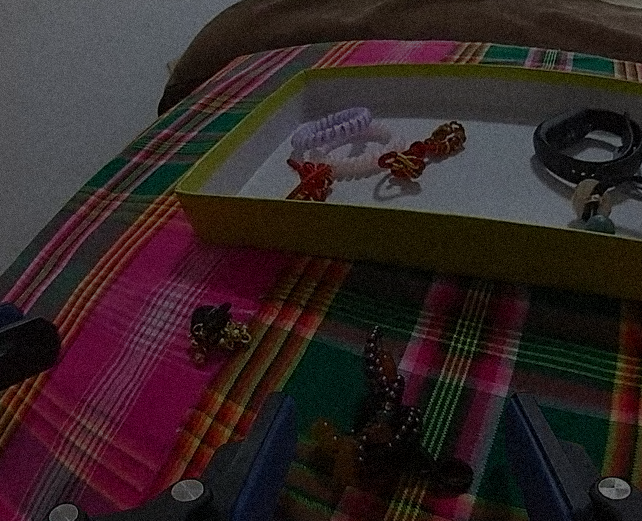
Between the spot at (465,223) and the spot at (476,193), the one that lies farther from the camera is the spot at (476,193).
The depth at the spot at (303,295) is nineteen centimetres.
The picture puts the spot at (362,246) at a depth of eighteen centimetres.
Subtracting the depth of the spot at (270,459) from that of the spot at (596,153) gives eleven centimetres.
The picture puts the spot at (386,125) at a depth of twenty-six centimetres.
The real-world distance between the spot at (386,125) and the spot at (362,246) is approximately eleven centimetres.
